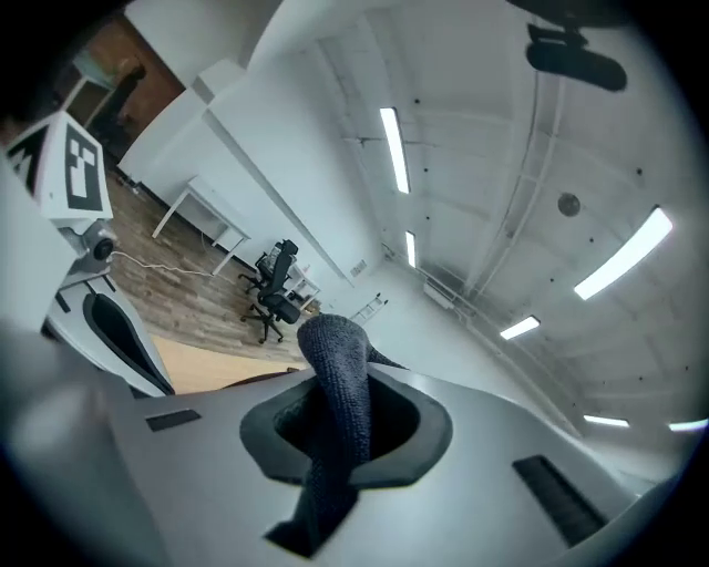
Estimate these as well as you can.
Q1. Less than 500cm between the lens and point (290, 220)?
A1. Yes

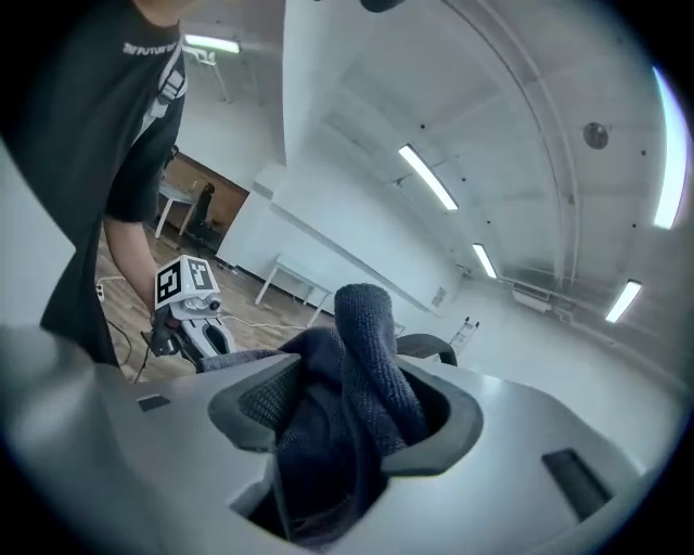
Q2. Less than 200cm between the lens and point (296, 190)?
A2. No

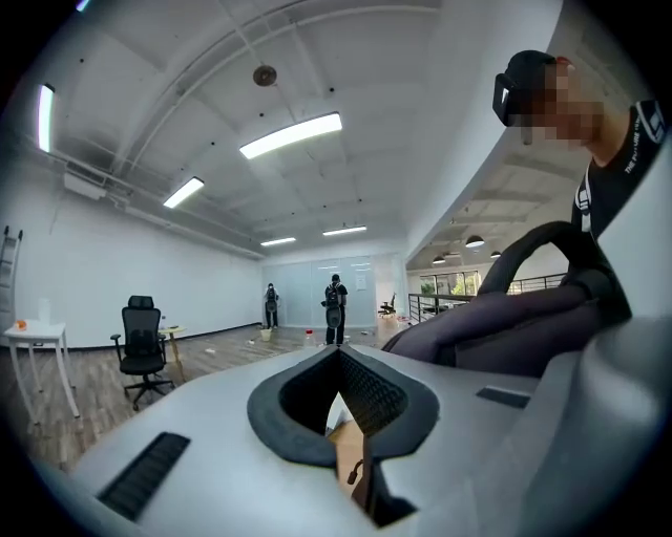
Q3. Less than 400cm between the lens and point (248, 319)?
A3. No

